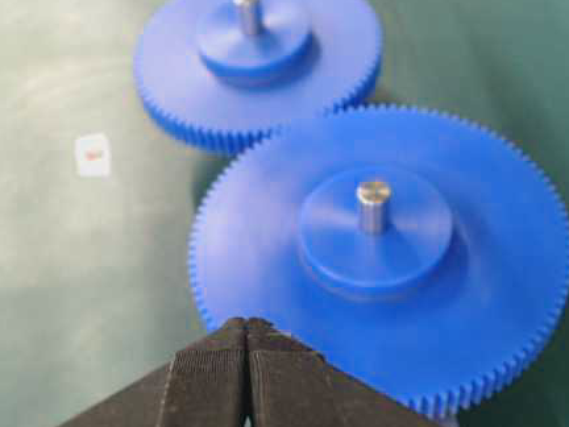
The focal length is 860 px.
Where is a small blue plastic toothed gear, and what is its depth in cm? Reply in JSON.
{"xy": [232, 67], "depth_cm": 38.0}
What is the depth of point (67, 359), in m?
0.382
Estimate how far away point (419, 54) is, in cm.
45.9
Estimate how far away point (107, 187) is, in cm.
43.7
